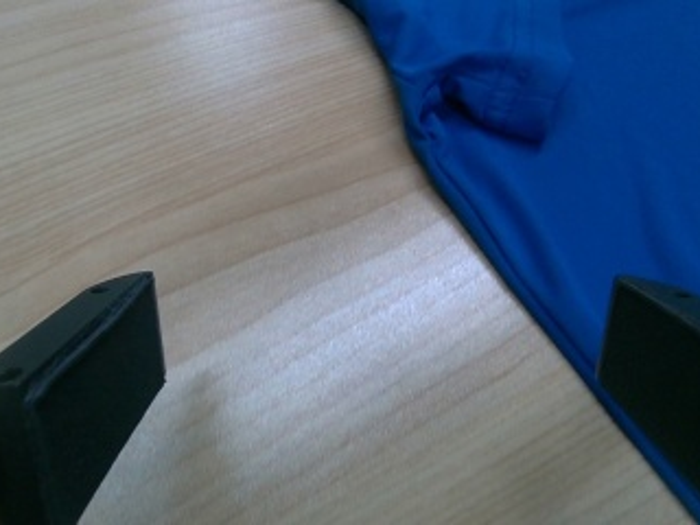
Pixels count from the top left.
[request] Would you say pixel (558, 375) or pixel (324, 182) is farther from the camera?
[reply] Pixel (324, 182)
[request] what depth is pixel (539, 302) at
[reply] Around 12.9 cm
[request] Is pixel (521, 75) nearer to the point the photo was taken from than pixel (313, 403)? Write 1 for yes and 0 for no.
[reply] 0
